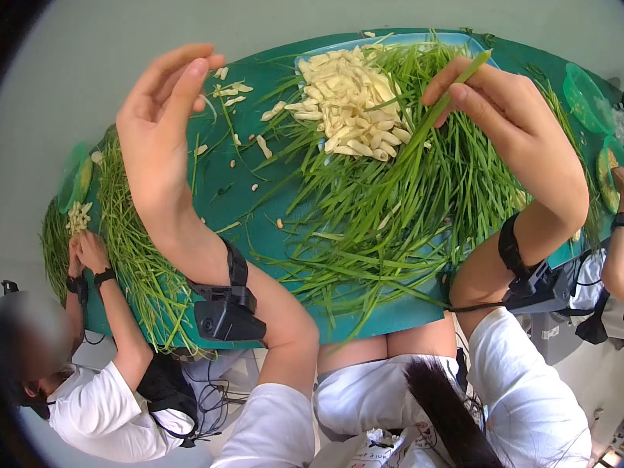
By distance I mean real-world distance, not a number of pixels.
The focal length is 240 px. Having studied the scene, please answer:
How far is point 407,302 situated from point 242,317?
9.82 inches

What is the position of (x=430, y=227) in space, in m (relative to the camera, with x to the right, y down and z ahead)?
(0.166, -0.009, 0.306)

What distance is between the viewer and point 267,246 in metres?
0.370

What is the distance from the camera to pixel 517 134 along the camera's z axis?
0.084 m

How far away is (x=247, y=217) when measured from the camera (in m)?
0.381

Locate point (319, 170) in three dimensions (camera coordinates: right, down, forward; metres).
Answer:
(0.010, -0.092, 0.340)

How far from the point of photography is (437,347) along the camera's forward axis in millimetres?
405

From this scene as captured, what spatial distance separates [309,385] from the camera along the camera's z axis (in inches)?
9.90

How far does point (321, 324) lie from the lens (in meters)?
0.343

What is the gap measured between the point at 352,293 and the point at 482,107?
0.940 ft

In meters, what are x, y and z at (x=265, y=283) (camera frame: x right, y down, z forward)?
(-0.052, 0.054, 0.259)

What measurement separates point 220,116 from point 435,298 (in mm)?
505

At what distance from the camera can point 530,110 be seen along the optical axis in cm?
7.2

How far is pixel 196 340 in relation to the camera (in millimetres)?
377

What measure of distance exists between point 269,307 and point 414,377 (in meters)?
0.212

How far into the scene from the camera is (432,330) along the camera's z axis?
42.5cm

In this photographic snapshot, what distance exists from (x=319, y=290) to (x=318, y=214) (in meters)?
0.109
